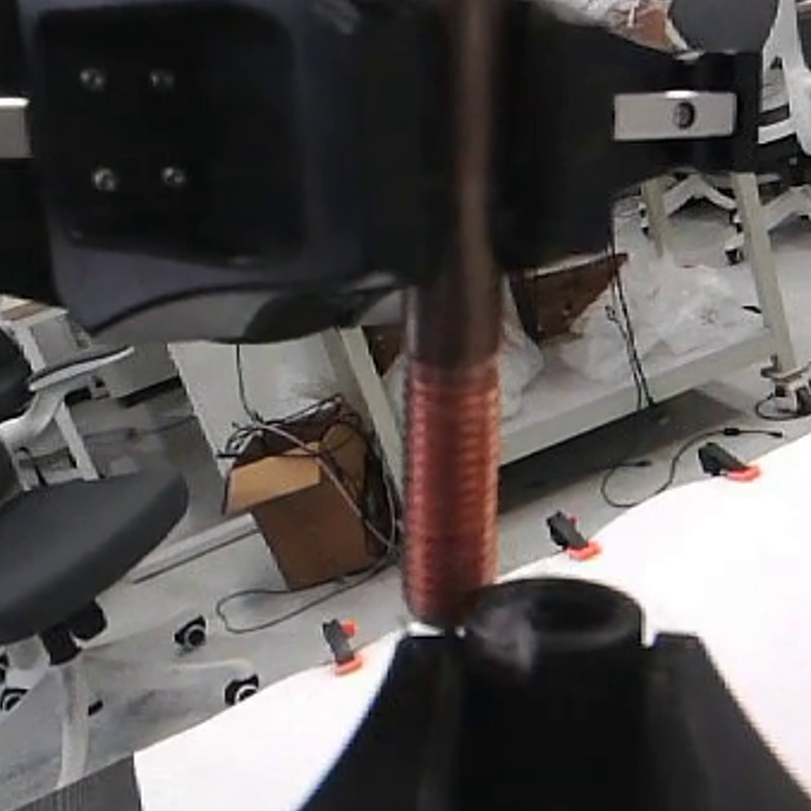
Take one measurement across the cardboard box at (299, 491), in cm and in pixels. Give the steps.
True size ≈ 33.6 cm
Endpoints: (287, 441), (322, 583)
Size in pixels = √((322 − 287)² + (583 − 441)²) = 146 px
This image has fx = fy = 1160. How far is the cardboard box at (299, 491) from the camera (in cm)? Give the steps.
Depth = focal length × true size ÷ size in pixels = 1160 × 33.6 ÷ 146 = 267.0 cm
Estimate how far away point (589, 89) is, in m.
0.115
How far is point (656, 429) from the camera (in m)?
2.987
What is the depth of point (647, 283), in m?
3.133
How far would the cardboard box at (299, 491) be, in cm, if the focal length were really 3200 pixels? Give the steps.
Depth = focal length × true size ÷ size in pixels = 3200 × 33.6 ÷ 146 = 736.4 cm
